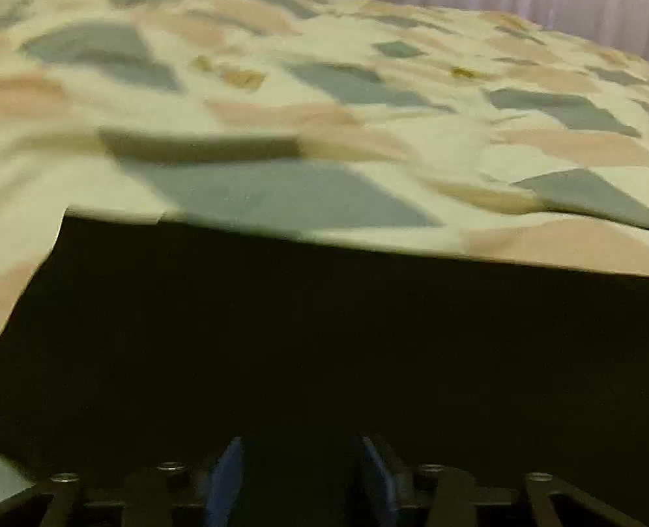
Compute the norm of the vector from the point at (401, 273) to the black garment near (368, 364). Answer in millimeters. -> 51 mm.
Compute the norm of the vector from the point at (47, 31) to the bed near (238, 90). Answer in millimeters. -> 244 mm.
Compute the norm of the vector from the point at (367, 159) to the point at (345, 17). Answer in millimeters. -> 660 mm.
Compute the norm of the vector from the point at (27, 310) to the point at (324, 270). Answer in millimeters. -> 134 mm.
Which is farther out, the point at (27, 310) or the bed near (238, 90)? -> The bed near (238, 90).
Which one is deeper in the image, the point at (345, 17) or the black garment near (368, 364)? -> The point at (345, 17).
